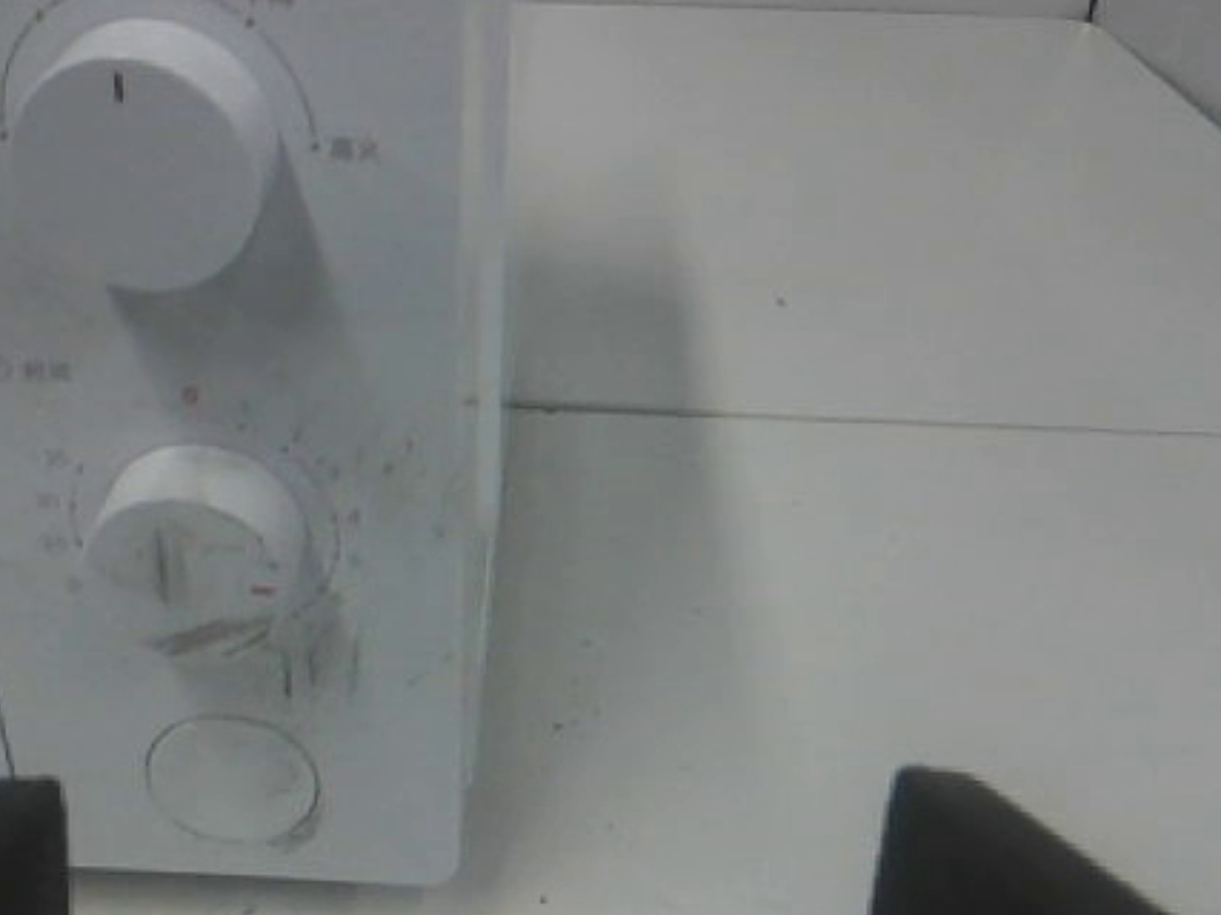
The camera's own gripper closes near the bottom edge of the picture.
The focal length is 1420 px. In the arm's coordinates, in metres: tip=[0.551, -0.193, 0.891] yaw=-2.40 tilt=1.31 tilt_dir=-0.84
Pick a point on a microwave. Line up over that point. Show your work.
Microwave: pixel (30, 233)
Going straight down, the gripper lands: below the picture
Error right in the picture ≈ -0.069 m
Error up in the picture ≈ 0.135 m
Picture right, in the arm's axes = (cos(yaw), sin(yaw)) = (cos(-2.40), sin(-2.40)) = (-0.737, -0.675)
Picture up, in the arm's axes = (-sin(yaw), cos(yaw)) = (0.675, -0.737)
Move = error right × picture right + error up × picture up = -0.069 × (-0.737, -0.675) + 0.135 × (0.675, -0.737) = (0.142, -0.053) m
Goal = tip + move = (0.551, -0.193) + (0.142, -0.053) = (0.693, -0.246) m
Distance to move = √(0.142² + (-0.053)²) = 0.152 m
Lined up already (within 0.02 m)? 0.152 ≥ 0.02, so no
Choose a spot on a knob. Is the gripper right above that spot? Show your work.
Knob: pixel (144, 144)
Going straight down, the gripper lands: below the picture
Error right in the picture ≈ -0.046 m
Error up in the picture ≈ 0.118 m
Picture right, in the arm's axes = (cos(yaw), sin(yaw)) = (cos(-2.40), sin(-2.40)) = (-0.737, -0.675)
Picture up, in the arm's axes = (-sin(yaw), cos(yaw)) = (0.675, -0.737)
Move = error right × picture right + error up × picture up = -0.046 × (-0.737, -0.675) + 0.118 × (0.675, -0.737) = (0.114, -0.056) m
Goal = tip + move = (0.551, -0.193) + (0.114, -0.056) = (0.665, -0.249) m
Distance to move = √(0.114² + (-0.056)²) = 0.127 m
Lined up (within 0.02 m)? 0.127 ≥ 0.02, so no
